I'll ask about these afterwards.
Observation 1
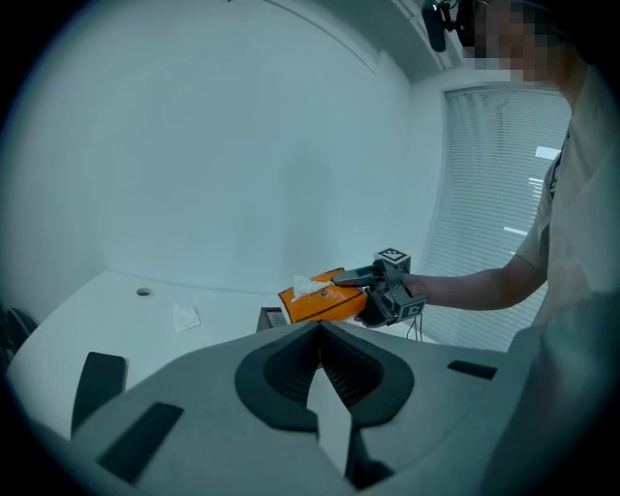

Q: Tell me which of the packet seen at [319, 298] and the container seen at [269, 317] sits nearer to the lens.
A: Closer: the packet
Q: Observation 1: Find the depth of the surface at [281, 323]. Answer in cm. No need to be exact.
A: 31 centimetres.
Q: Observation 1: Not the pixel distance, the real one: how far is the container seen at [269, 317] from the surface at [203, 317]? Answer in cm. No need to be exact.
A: About 22 centimetres apart.
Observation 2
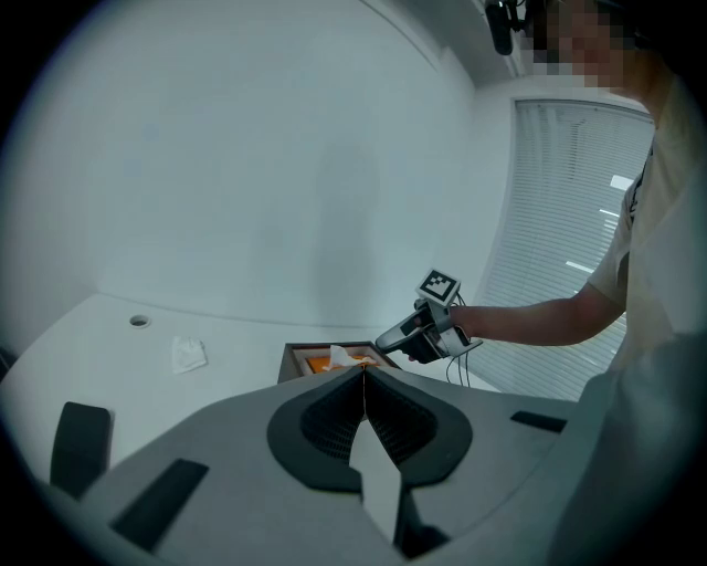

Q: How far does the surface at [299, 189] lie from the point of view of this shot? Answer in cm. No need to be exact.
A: About 42 centimetres from the camera.
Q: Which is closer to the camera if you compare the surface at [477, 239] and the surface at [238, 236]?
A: the surface at [238, 236]
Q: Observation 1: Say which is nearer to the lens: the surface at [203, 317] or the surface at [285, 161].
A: The surface at [203, 317] sits closer.
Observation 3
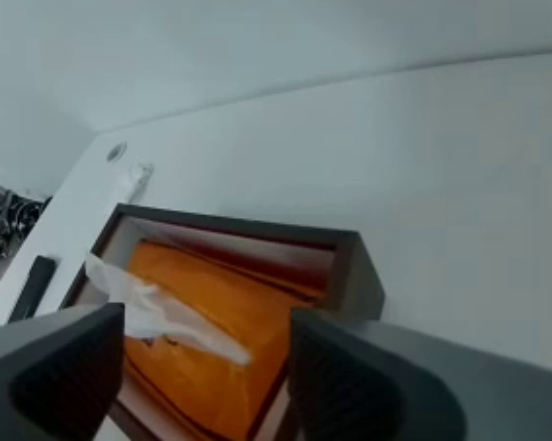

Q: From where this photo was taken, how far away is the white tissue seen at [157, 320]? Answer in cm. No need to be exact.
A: About 17 centimetres from the camera.
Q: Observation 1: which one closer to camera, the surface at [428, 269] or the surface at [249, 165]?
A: the surface at [249, 165]
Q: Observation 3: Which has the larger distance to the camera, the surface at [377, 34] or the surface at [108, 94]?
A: The surface at [108, 94] is the more distant one.
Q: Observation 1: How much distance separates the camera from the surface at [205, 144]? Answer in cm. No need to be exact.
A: The surface at [205, 144] sits about 35 centimetres away.
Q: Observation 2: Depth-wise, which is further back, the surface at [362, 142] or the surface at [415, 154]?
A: The farther one is the surface at [415, 154].
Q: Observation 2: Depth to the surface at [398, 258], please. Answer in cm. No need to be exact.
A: I'd estimate 71 centimetres.
